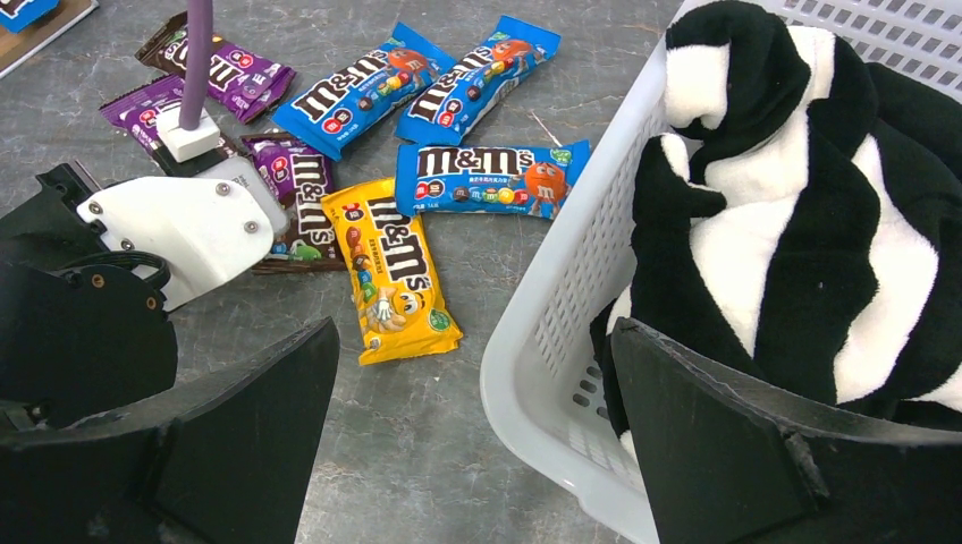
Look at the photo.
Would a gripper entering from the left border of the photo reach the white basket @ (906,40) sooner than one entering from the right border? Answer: no
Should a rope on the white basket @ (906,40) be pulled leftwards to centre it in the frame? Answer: yes
